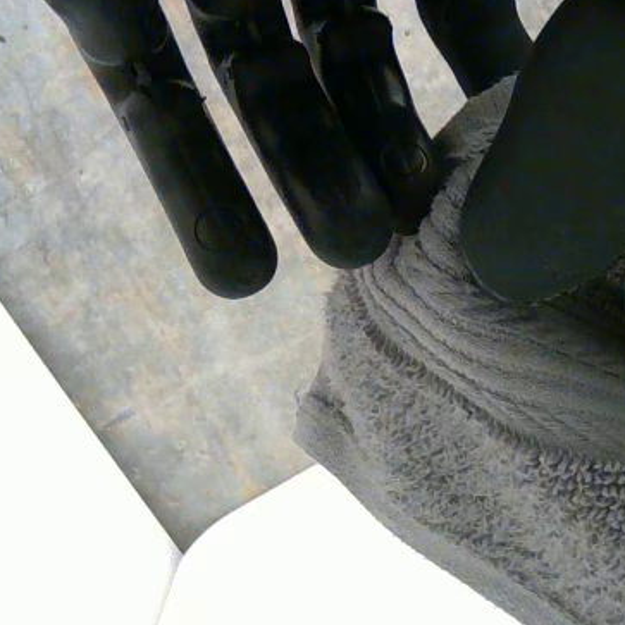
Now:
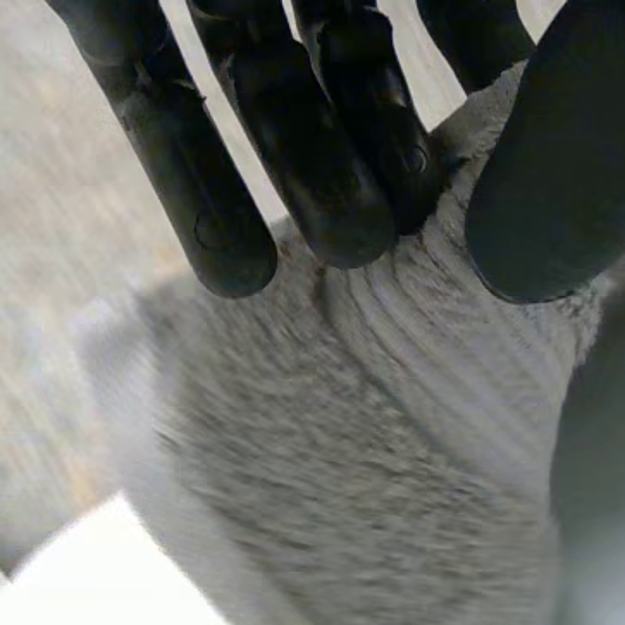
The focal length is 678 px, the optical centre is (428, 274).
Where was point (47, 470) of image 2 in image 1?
[215, 458]
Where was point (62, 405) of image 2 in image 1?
[230, 401]
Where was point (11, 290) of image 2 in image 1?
[191, 296]
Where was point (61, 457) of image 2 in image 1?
[227, 447]
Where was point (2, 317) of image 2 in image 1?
[183, 320]
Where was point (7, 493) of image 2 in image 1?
[181, 476]
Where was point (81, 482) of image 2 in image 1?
[243, 471]
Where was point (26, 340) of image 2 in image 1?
[202, 341]
